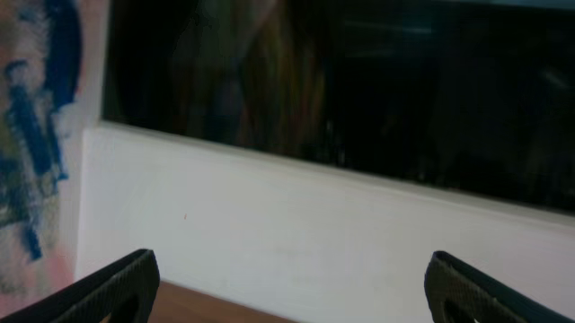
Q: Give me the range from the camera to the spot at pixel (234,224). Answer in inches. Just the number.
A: 31
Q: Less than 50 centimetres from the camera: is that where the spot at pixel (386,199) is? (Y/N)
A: N
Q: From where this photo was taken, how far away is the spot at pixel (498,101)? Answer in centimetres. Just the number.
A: 64
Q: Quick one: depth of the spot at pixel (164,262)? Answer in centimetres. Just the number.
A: 83
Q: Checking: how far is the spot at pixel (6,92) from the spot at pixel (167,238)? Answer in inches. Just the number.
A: 20
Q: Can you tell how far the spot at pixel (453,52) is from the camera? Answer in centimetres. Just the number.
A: 65
